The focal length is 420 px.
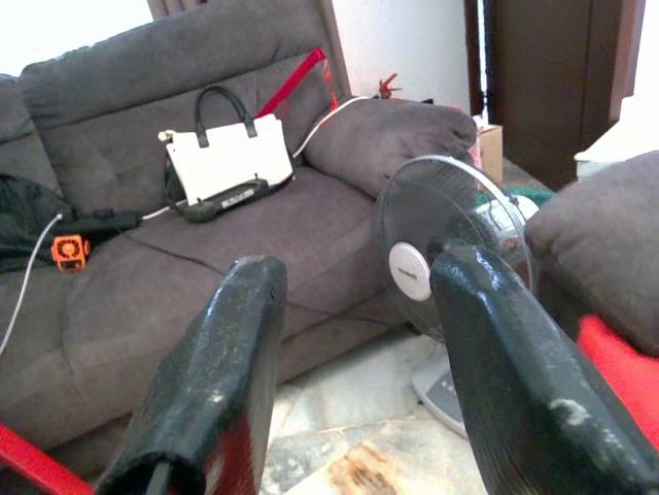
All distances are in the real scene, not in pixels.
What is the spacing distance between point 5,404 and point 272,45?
3.610ft

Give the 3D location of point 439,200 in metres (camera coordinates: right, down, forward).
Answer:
(0.167, -0.072, 0.651)

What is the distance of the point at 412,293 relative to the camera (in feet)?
2.35

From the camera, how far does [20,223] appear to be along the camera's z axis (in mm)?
1043

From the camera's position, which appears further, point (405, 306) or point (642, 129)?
point (642, 129)

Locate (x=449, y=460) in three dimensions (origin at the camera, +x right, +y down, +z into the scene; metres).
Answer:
(0.234, 0.426, 0.828)

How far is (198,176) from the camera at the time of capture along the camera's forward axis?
104.5 centimetres

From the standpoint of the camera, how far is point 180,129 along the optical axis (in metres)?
1.16

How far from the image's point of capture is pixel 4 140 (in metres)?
1.12

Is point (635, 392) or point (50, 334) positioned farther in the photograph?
point (50, 334)

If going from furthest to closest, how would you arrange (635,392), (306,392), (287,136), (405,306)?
(287,136) → (306,392) → (405,306) → (635,392)

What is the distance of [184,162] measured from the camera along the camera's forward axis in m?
1.05

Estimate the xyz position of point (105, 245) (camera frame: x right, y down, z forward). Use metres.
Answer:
(-0.555, -0.002, 1.017)

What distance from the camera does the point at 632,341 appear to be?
0.40 meters

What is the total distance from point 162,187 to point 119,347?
0.52m

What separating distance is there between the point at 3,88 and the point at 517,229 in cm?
133.6

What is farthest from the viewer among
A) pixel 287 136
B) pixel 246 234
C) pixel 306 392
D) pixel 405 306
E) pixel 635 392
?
pixel 287 136

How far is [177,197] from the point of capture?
3.764ft

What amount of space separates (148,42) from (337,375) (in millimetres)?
1049

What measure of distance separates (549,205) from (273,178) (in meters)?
0.73

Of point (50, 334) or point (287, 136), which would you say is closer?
point (50, 334)

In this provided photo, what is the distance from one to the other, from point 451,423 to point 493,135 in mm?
800

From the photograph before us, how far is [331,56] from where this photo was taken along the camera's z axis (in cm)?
135.2
